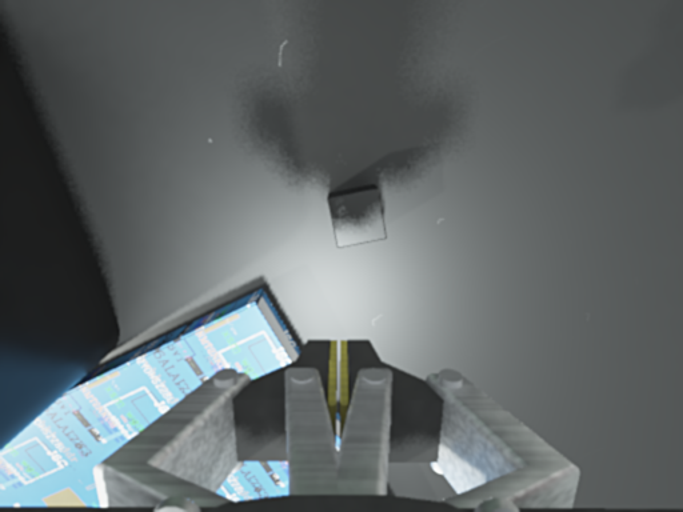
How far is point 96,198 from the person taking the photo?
16.6cm

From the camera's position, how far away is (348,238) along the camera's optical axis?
0.493 ft

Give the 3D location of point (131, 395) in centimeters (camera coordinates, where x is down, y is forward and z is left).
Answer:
(6.9, 17.7, 10.4)

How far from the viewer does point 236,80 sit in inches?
5.99

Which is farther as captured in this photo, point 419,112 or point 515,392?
point 515,392

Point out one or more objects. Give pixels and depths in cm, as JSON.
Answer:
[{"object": "cube", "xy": [356, 215], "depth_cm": 14.8}, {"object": "book", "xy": [138, 399], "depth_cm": 17.7}]

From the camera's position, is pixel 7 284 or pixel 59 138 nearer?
pixel 7 284

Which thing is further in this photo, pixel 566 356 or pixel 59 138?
pixel 566 356

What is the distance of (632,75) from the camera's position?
15.3 centimetres

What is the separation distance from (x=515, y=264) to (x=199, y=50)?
0.568 ft

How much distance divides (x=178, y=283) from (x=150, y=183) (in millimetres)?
50

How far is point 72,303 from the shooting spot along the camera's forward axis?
15.8cm

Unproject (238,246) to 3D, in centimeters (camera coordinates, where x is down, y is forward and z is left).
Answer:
(-0.5, 17.3, 5.0)

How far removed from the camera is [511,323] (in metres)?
0.186

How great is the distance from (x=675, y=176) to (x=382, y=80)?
0.468ft

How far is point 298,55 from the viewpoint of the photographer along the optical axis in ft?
0.491

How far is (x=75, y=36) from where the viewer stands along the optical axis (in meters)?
0.147

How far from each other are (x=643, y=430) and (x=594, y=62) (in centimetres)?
20.2
